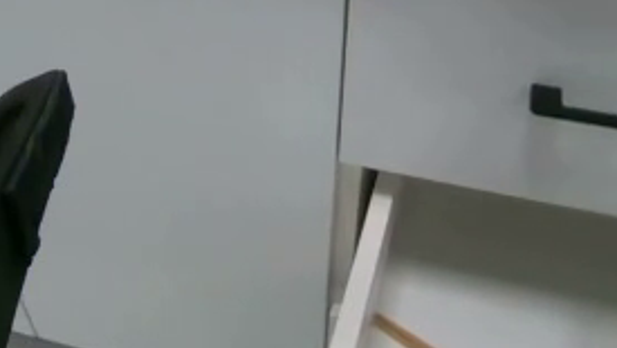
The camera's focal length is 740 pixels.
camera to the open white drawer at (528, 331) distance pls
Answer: 71.4 centimetres
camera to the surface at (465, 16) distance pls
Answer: 49.2 centimetres
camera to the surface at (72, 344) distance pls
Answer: 93.9 centimetres
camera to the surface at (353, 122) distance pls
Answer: 58.0 centimetres
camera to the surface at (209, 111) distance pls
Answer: 60.8 centimetres
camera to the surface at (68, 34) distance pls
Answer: 58.9 centimetres
